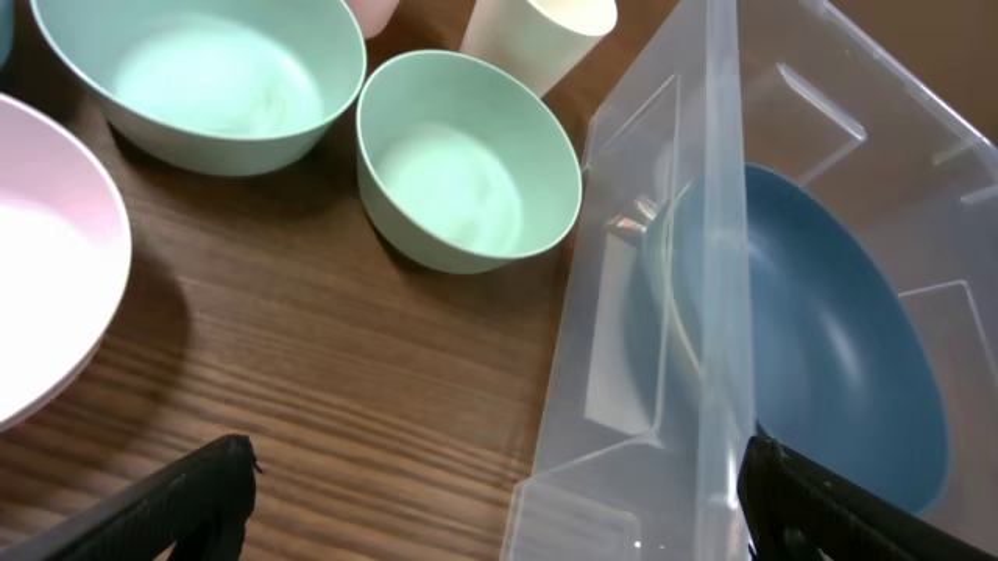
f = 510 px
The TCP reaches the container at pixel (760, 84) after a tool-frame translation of one hundred seventy-five millimetres to the right, forty-two millimetres up and two hundred ninety-four millimetres forward.
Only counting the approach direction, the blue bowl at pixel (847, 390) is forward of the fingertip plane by one hundred ninety millimetres.
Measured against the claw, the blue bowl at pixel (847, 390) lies right.
